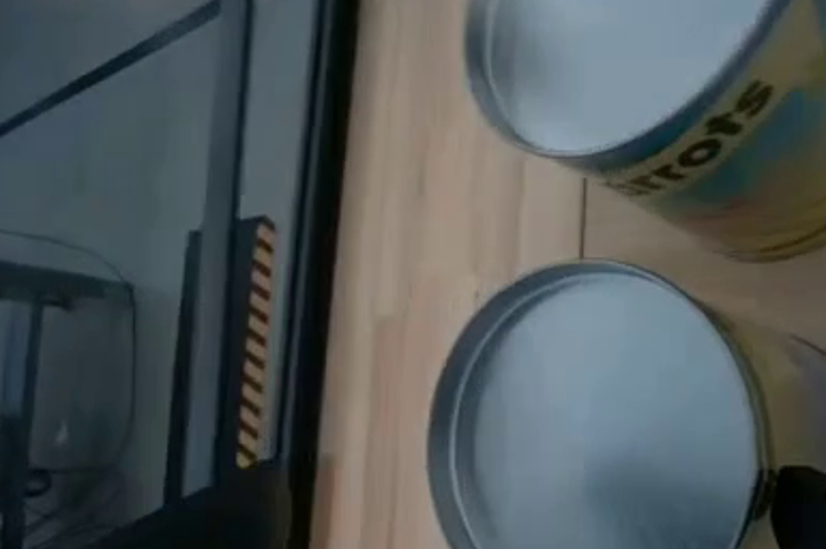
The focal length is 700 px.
forward TCP travel left to the yellow-sided can located at (696, 97) = 31 millimetres
Up/down (gripper camera) from the tool axis to the yellow-sided can located at (696, 97) = Up
fingertip-to-yellow-sided can located at (696, 97) lateral offset = 26 millimetres to the right
